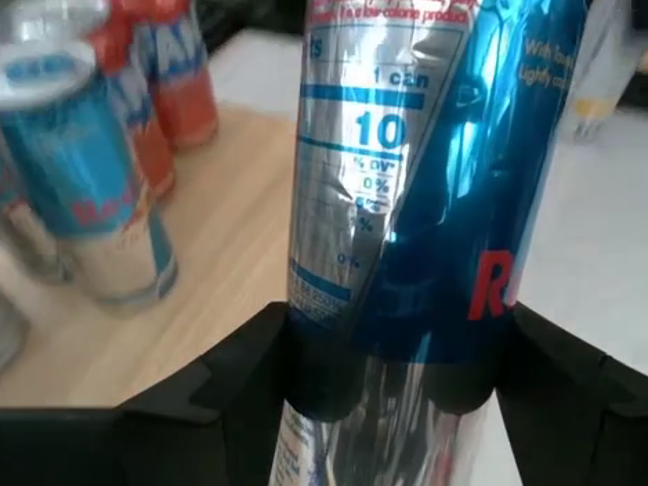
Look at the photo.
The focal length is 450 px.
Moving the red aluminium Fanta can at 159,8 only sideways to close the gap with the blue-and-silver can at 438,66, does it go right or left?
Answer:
Right.
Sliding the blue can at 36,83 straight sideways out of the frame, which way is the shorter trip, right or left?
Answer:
Left.
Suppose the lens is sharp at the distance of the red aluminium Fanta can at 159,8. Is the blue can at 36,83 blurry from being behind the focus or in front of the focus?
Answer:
In front of the focus.
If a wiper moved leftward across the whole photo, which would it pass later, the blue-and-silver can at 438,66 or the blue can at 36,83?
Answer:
The blue can.
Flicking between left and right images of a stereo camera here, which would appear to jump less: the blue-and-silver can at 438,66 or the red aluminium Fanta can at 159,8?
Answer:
The red aluminium Fanta can.
